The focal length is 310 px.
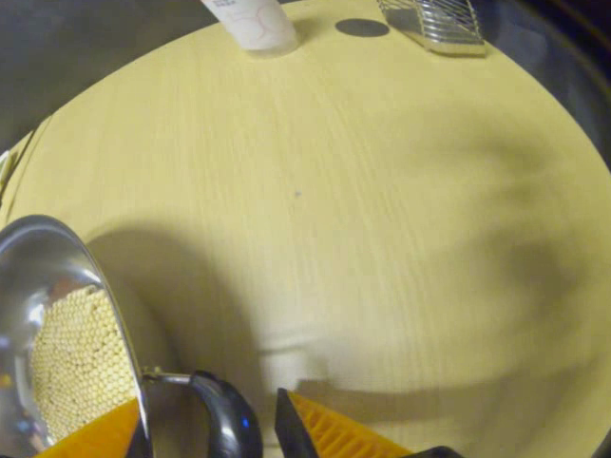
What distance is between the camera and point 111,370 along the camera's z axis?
0.164 meters

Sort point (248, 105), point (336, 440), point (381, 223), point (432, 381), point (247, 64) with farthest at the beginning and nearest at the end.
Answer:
point (247, 64) > point (248, 105) > point (381, 223) > point (432, 381) > point (336, 440)

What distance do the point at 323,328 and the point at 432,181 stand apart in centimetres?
11.6

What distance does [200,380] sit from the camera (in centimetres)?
9.2

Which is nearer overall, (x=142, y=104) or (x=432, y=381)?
(x=432, y=381)

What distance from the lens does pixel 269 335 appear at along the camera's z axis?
0.517 ft

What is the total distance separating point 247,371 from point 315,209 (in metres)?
0.113

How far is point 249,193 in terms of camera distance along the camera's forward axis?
0.197 metres

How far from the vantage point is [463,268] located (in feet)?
0.491

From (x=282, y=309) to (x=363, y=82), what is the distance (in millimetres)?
198

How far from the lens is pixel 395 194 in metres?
0.174

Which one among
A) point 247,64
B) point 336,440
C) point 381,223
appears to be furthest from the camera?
point 247,64

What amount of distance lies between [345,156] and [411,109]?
0.070 meters

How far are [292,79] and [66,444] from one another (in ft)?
0.976

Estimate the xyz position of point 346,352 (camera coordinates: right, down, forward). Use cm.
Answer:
(2.5, 7.0, 14.6)

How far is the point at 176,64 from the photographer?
0.971ft

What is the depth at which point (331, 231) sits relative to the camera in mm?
174

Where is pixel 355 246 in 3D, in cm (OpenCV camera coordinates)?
(2.8, 1.0, 16.8)

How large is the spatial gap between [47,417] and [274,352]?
246 mm

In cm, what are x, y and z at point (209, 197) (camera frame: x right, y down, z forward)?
(-6.5, -2.6, 20.3)

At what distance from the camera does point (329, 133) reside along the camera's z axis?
20.1 centimetres

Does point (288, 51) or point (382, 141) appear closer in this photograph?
point (382, 141)

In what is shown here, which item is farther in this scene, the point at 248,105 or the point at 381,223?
the point at 248,105
